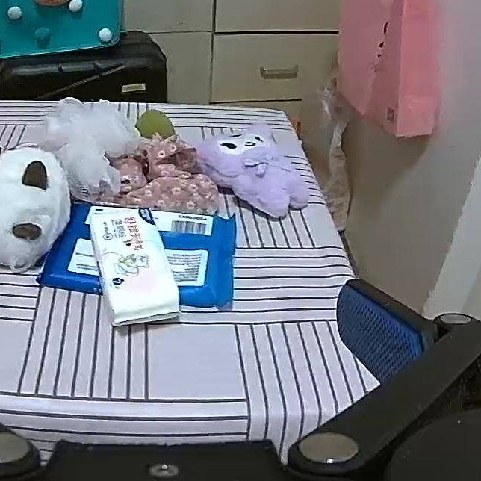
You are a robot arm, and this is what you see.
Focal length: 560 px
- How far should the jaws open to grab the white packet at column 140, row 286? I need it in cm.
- It measures about 4.2 cm.
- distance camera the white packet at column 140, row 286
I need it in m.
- Close to 0.324 m.
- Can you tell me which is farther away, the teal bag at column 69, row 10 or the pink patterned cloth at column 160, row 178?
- The teal bag, I'd say.
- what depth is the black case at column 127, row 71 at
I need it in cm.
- Depth: 105.1 cm.
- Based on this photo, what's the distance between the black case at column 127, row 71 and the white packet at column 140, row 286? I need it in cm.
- It's about 77.1 cm.
